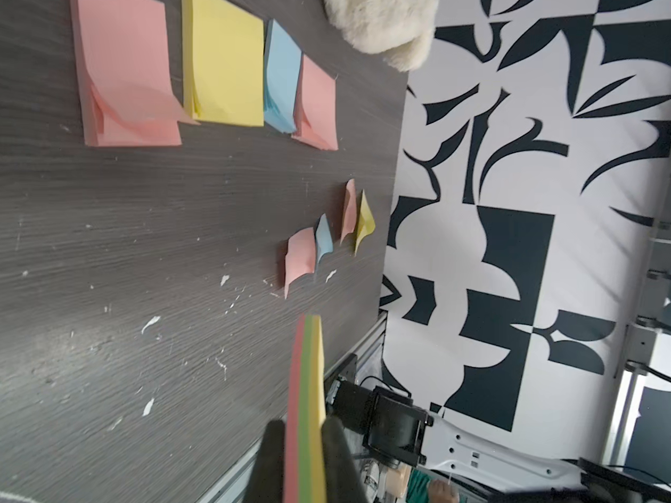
Input: Compute the depth of the point at (521, 357) in camera coordinates. Give it in centimetres. Leave out the unit.
Output: 77.7
Input: For the point at (256, 203) and the point at (557, 227), which is farther from the camera?
Output: point at (557, 227)
Input: Work out how far the point at (138, 238) is from the camera's viewpoint. Give it in centimetres. Leave out the unit.
Output: 21.3
Input: Which of the point at (539, 233) and the point at (278, 242) is at the front, depth-wise?
Output: point at (278, 242)
Input: Compute the norm of the vector from the point at (557, 227) to the point at (521, 357). Give it in centimetres. Leave out the unit.
Output: 25.4
